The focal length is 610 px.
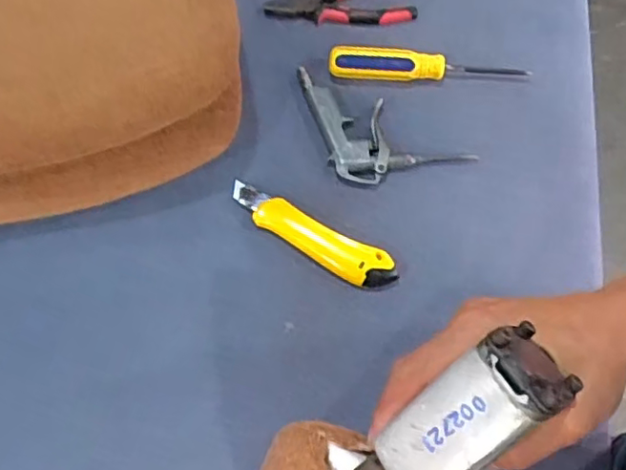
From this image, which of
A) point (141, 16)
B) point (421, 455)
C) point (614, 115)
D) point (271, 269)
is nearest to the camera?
point (421, 455)

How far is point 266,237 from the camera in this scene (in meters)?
0.563

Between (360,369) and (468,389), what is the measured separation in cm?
26.0

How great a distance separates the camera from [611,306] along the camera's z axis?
319 mm

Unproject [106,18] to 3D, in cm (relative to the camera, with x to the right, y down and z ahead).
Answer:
(-16.8, -17.6, 50.0)

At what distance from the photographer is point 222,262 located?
559mm

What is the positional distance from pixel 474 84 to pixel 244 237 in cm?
28.3

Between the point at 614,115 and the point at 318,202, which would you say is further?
the point at 614,115

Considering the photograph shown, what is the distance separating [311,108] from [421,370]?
1.172 feet

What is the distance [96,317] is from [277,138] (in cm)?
23.5

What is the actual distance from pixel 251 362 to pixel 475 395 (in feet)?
0.966

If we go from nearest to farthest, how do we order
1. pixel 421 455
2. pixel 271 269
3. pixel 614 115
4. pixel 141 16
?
pixel 421 455 → pixel 141 16 → pixel 271 269 → pixel 614 115

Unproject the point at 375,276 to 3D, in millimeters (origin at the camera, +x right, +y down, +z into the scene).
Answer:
(56, 37, 547)

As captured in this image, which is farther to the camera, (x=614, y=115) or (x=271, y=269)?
(x=614, y=115)

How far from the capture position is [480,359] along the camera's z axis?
0.267 metres

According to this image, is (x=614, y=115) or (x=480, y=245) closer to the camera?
(x=480, y=245)

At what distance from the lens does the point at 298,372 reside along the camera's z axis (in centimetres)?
52.6

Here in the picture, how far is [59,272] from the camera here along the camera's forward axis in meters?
0.543

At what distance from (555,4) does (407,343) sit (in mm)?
413

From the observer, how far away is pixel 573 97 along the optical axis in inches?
24.86

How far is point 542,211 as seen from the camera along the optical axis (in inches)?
23.41

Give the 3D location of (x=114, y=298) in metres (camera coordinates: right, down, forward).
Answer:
(-0.176, 0.056, 0.544)

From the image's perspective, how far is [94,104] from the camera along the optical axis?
0.485 metres
